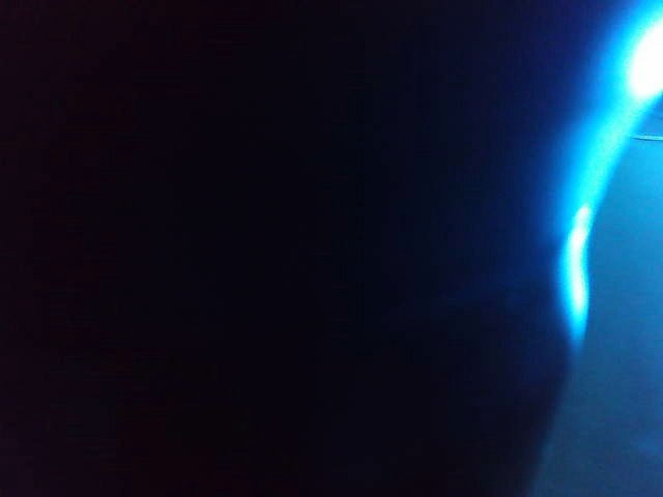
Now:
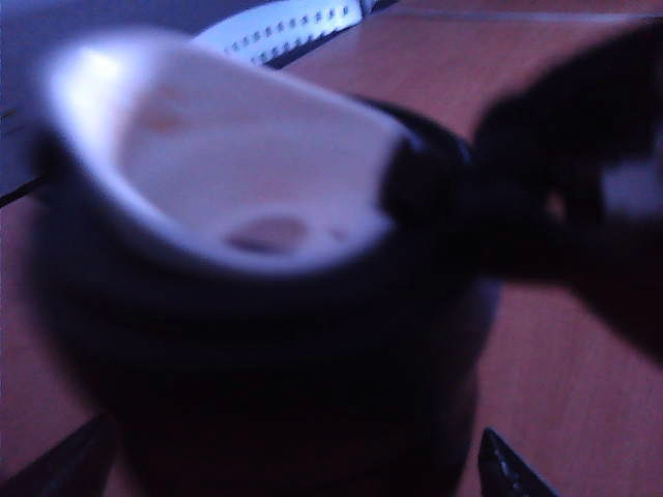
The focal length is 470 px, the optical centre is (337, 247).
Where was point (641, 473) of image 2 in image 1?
out of view
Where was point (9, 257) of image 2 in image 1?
out of view
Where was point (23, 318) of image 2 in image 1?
out of view
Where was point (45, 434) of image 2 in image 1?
out of view
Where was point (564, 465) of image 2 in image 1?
out of view
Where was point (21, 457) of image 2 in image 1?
out of view
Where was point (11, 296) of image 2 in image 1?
out of view
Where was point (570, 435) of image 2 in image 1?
out of view
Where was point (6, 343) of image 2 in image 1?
out of view
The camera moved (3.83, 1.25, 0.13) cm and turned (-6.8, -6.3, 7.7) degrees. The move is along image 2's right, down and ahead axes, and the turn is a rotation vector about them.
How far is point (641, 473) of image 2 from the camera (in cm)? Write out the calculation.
Same point in image 1: out of view, so can't triangulate
Depth ≈ 22.6 cm
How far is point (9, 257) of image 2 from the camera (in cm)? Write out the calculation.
Same point in image 1: out of view, so can't triangulate
Depth ≈ 39.4 cm
